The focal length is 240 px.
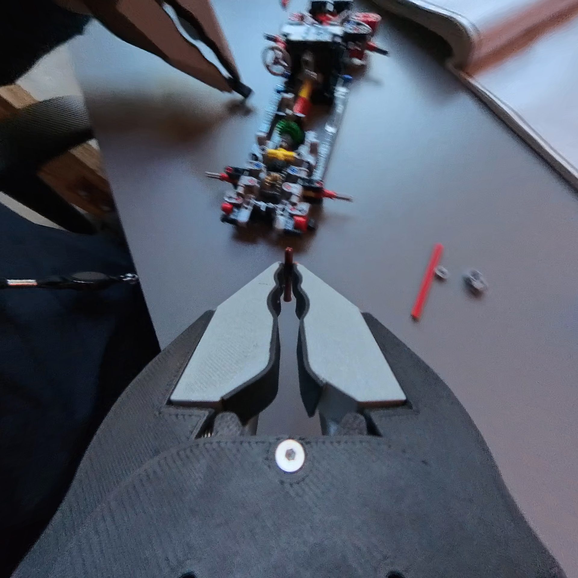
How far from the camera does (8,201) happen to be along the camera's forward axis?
0.99m

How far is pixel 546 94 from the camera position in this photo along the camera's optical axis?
20.8 centimetres

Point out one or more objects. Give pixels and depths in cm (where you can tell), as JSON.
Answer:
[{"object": "short dark red axle", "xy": [287, 272]}, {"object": "long red axle", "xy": [427, 281], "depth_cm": 18.6}]

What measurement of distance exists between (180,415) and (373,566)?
48mm

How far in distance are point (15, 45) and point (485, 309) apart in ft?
1.65

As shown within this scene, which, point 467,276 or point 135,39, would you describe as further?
point 135,39

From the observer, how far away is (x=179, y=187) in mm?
247

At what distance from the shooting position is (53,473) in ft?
0.62

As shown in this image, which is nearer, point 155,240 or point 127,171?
point 155,240

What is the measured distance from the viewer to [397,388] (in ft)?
0.22

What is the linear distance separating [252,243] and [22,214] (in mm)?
823

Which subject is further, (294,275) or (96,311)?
(96,311)

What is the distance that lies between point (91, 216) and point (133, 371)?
114.9 cm

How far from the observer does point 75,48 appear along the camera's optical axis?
1.070 ft

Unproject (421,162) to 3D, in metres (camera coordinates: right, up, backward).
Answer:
(0.117, 0.112, -0.215)

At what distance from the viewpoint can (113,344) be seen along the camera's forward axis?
0.24 m

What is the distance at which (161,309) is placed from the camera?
0.22m

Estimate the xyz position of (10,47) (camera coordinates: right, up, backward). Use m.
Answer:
(-0.282, 0.245, -0.246)
